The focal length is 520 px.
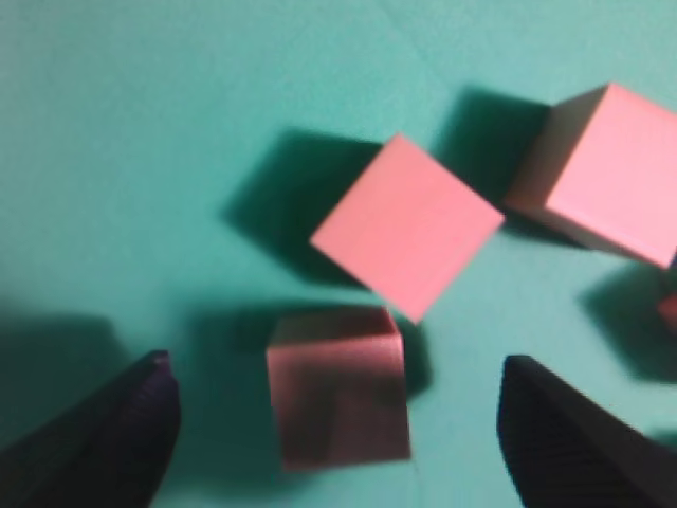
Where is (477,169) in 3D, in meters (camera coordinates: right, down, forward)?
(0.037, -0.018, 0.141)

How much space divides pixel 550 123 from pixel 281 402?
9.6 centimetres

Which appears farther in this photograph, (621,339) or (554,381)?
(621,339)

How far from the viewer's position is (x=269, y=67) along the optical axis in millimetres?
139

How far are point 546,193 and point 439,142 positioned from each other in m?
0.035

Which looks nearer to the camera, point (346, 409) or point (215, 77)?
point (346, 409)

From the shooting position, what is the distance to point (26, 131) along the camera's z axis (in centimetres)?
14.1

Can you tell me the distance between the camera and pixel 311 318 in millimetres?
138

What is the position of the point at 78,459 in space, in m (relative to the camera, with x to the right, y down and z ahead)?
(-0.038, 0.033, 0.076)

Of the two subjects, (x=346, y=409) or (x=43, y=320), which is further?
(x=43, y=320)

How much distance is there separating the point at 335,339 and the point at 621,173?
0.072 metres

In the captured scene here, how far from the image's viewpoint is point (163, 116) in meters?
0.140

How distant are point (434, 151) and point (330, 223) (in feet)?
0.142

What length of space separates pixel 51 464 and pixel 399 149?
83 mm

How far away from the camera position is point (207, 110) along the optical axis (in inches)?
5.52

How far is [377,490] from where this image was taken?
0.495 ft

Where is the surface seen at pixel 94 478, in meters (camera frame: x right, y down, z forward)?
(-0.038, 0.038, 0.082)

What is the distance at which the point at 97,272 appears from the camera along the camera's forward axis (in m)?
0.143

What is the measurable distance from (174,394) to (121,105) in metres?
0.077

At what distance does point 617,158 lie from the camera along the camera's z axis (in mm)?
112

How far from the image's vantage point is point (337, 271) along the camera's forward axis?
5.65 inches
